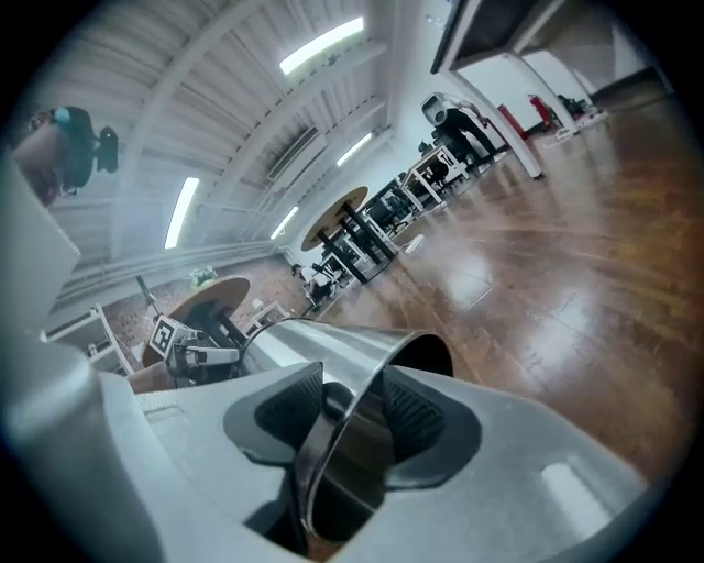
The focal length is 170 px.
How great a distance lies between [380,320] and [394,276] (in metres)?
0.48

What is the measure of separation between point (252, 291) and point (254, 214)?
2.00 m

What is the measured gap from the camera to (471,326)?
327mm

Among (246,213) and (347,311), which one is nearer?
(347,311)

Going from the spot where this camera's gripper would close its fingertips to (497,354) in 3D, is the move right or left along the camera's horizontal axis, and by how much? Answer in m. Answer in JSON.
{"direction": "right", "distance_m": 0.260}

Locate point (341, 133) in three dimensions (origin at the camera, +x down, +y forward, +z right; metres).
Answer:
(-3.635, 3.235, -0.311)

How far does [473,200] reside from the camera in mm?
1065

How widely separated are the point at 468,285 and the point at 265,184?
4.38 meters

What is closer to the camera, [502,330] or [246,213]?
[502,330]

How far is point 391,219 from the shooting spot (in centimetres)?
385.1

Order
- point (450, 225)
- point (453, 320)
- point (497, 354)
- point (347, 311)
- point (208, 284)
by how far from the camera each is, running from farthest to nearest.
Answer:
point (347, 311), point (450, 225), point (208, 284), point (453, 320), point (497, 354)

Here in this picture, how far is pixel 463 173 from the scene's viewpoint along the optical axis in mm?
2217

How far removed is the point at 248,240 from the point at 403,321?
524.2 centimetres

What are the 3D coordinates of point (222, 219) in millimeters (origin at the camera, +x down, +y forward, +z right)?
(-1390, 2947, -2874)

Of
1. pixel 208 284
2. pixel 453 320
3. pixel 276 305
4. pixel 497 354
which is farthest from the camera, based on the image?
pixel 276 305

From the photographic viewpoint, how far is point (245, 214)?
11.432 ft

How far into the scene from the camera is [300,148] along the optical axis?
2715mm

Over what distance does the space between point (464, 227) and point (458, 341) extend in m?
0.77

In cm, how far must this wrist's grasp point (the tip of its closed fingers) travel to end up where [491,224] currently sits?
83.6

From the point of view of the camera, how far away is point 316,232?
161.5cm

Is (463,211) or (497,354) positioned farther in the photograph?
(463,211)

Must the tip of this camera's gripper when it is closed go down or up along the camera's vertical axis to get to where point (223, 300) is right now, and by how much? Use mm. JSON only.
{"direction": "down", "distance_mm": 78}

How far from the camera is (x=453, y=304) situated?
0.44 m

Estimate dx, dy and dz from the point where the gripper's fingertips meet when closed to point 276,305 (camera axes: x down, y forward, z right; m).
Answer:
(0.434, 3.312, -1.688)

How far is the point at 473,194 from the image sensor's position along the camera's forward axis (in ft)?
4.01

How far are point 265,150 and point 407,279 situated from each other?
11.852ft

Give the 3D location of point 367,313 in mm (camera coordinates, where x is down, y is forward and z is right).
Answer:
(176, 926, 77)
